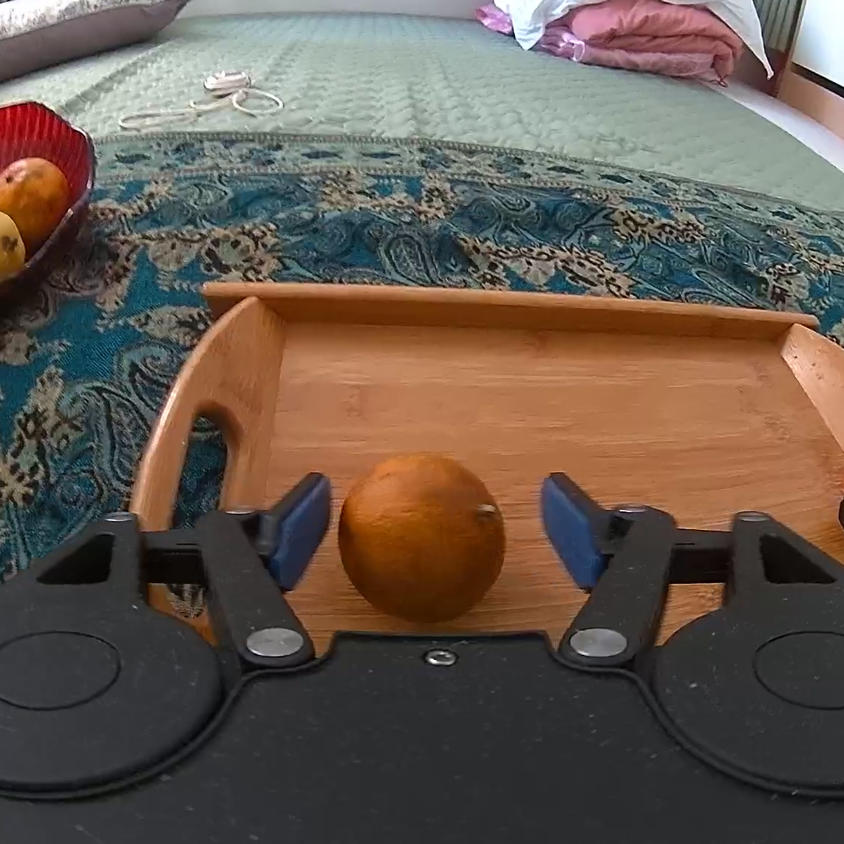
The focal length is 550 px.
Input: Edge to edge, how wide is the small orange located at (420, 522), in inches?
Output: 1.7 inches or so.
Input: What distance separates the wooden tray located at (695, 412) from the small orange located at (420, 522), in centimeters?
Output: Estimated: 18.1 centimeters.
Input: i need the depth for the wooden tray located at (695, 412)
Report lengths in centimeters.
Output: I'd estimate 25.4 centimeters.
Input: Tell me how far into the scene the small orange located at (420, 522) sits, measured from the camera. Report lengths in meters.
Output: It's 0.131 meters away.
